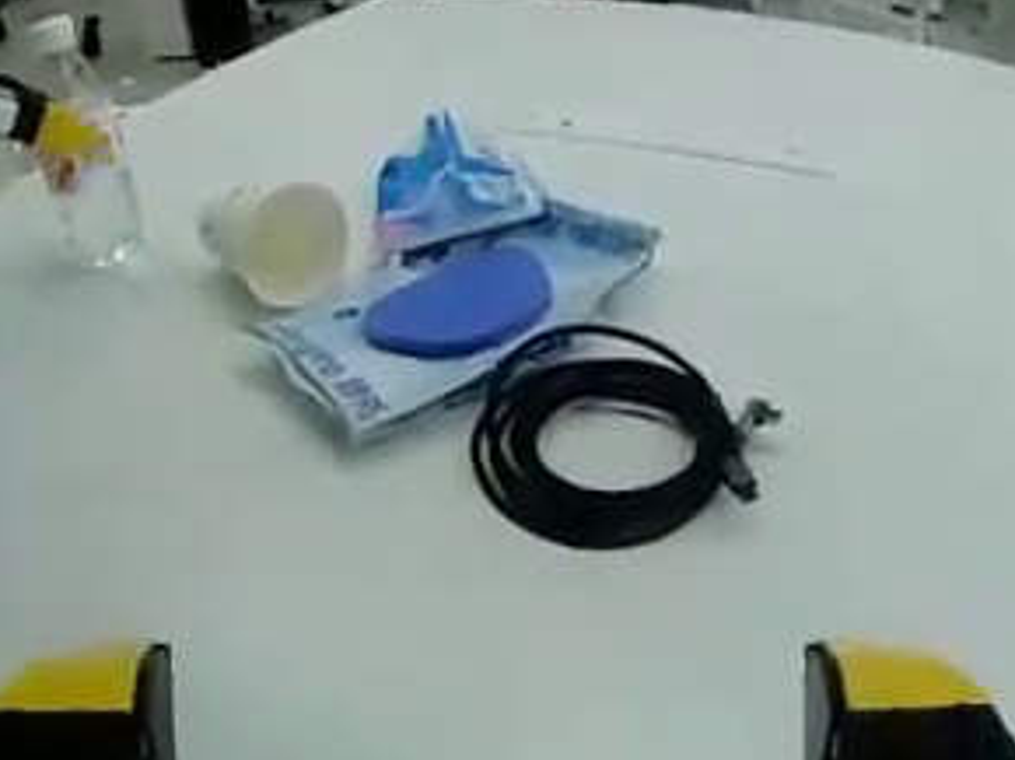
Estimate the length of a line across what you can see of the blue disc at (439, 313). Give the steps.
Real span ≈ 10.2 cm
Edge pixels: (373, 343), (543, 269)
Span in pixels = √((543 − 373)² + (343 − 269)²) = 185 px
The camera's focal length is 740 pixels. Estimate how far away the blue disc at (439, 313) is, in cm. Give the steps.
Distance = focal length × real span / span in pixels = 740 × 10.2 / 185 = 40.8 cm
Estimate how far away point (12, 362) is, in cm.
38.9
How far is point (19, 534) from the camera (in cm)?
28.1
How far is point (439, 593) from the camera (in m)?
0.259
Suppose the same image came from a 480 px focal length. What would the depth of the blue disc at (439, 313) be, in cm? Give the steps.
Distance = focal length × real span / span in pixels = 480 × 10.2 / 185 = 26.5 cm
